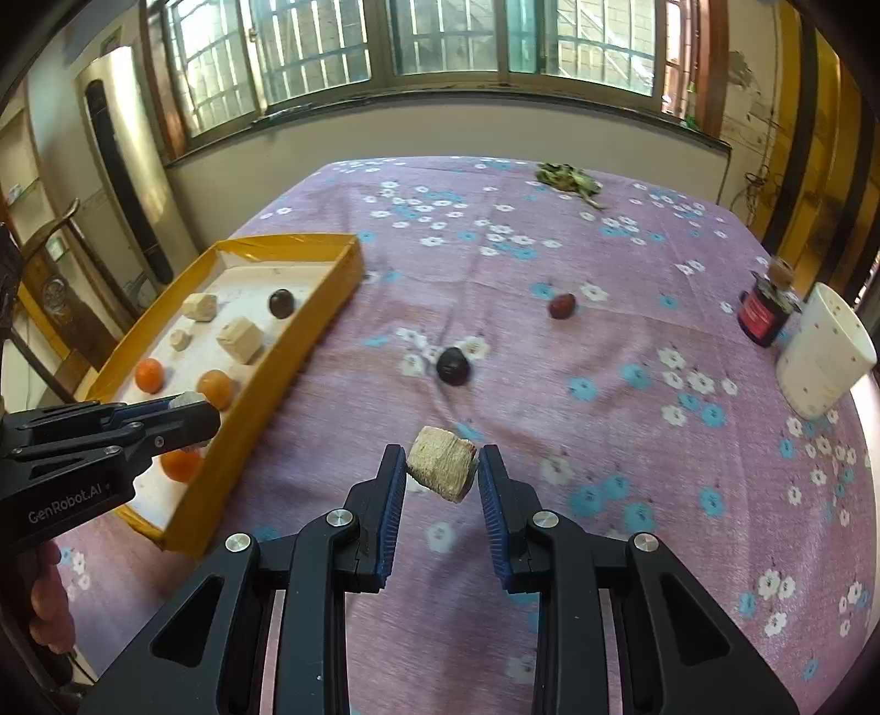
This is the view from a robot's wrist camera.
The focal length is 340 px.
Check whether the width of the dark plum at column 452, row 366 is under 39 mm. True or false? True.
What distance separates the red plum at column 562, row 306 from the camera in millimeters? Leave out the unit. 261
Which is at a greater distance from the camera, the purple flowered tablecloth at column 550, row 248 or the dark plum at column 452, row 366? purple flowered tablecloth
